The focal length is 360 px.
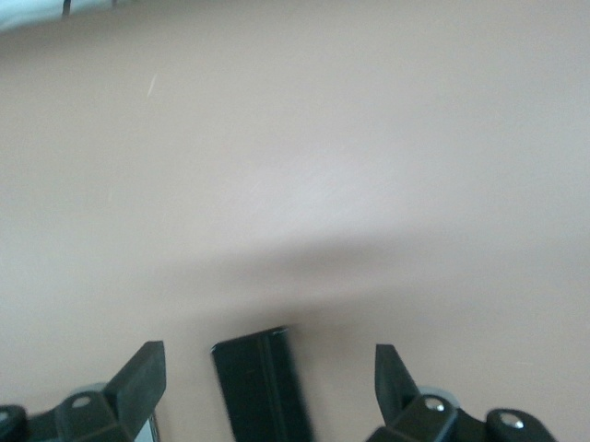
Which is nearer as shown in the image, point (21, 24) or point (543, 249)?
point (543, 249)

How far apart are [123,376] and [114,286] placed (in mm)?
245

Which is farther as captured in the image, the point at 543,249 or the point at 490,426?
the point at 543,249

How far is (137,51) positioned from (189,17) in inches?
2.35

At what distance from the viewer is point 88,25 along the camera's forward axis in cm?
34.6

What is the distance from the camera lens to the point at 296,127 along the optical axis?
0.329 metres

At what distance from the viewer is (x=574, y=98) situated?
0.314 m

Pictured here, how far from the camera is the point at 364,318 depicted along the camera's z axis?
321 millimetres

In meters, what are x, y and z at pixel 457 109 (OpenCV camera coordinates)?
(0.145, -0.102, 0.320)

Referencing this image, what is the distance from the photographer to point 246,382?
0.321 meters

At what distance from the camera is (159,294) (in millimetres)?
334

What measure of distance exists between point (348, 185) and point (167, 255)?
18.1cm

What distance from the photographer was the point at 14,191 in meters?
0.346

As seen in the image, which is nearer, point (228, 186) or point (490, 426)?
point (490, 426)

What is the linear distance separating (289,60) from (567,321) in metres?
0.342

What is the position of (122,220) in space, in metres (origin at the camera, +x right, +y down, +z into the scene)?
(-0.167, -0.002, 0.338)

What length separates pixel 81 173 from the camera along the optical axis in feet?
1.122

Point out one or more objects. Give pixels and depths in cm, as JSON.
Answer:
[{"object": "phone", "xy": [262, 391], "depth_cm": 32.1}]
